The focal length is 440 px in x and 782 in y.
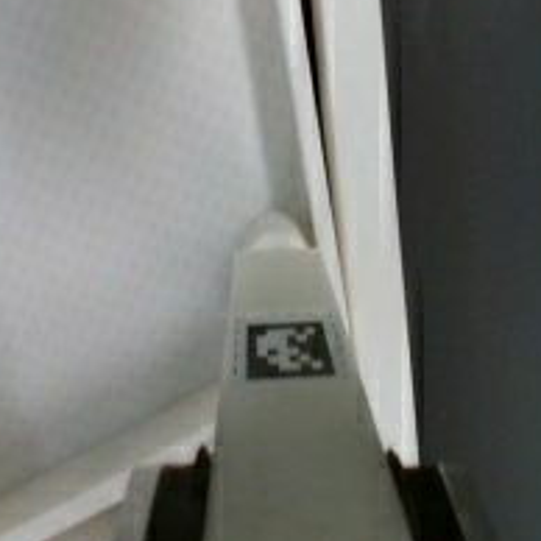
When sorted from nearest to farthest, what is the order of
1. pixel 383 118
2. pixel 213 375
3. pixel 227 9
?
pixel 383 118, pixel 227 9, pixel 213 375

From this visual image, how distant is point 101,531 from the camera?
0.185 m

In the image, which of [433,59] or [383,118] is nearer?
[383,118]

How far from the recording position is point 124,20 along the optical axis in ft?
0.596

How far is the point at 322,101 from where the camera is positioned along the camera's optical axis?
0.164 meters

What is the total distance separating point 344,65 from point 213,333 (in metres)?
0.088

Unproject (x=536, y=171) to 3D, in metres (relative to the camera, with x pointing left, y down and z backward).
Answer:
(-0.119, -0.025, -0.197)

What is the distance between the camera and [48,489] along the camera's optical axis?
0.196 metres

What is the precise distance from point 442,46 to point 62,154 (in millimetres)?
163

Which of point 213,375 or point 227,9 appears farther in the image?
point 213,375

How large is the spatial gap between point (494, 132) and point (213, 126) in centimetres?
12.3

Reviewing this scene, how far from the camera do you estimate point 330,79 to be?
160 mm

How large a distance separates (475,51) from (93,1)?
0.160 m

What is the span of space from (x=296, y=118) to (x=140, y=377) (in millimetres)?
96

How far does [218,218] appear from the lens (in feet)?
0.634

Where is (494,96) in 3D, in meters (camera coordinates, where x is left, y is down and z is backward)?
(-0.097, -0.043, -0.191)

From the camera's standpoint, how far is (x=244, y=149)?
190 mm

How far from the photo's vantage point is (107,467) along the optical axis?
189 millimetres

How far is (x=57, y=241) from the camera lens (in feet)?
0.631

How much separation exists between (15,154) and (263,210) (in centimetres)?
10.6

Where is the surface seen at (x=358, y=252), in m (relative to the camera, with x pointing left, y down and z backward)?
(-0.034, -0.004, -0.169)

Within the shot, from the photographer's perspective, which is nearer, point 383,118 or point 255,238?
point 383,118

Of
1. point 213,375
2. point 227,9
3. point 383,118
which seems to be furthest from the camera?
point 213,375
